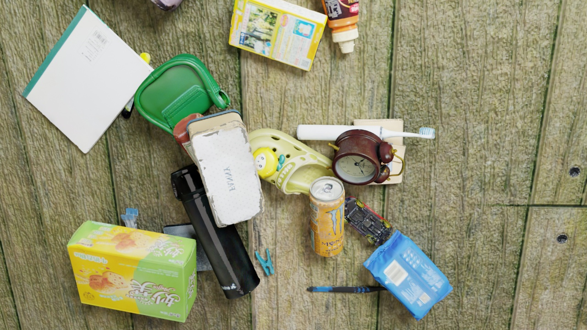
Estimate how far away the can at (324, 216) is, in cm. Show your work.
Edges: (327, 176), (325, 257)
True span across the view: about 13.7 cm
Span in the image = sqrt((327 - 325)^2 + (257 - 176)^2) = 81 px
Focal length: about 420 px
Depth = focal length * true span / span in the image = 420 * 13.7 / 81 = 71.0 cm
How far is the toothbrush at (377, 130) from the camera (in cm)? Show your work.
Edges: (296, 132), (435, 132)
True span across the view: about 22.6 cm
Span in the image = 435 - 296 = 139 px
Depth = focal length * true span / span in the image = 420 * 22.6 / 139 = 68.3 cm
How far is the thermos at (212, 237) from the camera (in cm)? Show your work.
Edges: (183, 167), (246, 293)
True span across the view: about 25.2 cm
Span in the image = sqrt((246 - 183)^2 + (293 - 167)^2) = 141 px
Depth = focal length * true span / span in the image = 420 * 25.2 / 141 = 75.1 cm
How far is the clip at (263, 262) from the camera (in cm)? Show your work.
Edges: (266, 248), (272, 274)
True span across the view: about 5.0 cm
Span in the image = sqrt((272 - 266)^2 + (274 - 248)^2) = 27 px
Depth = focal length * true span / span in the image = 420 * 5.0 / 27 = 77.8 cm
